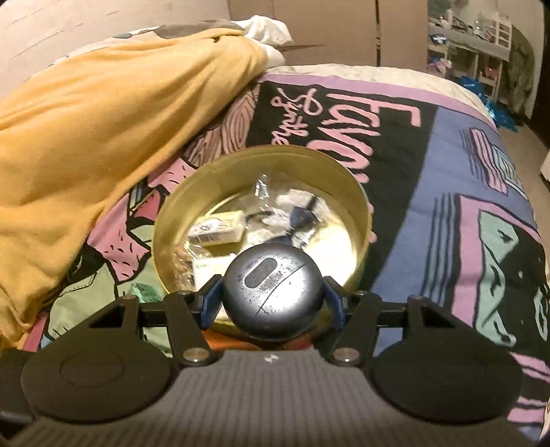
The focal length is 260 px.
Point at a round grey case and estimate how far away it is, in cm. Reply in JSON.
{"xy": [273, 296], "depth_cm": 11.7}
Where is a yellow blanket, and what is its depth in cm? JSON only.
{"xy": [103, 138], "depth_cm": 39.7}
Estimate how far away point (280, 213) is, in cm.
36.8
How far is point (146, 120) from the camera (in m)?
0.454
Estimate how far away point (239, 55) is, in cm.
64.2
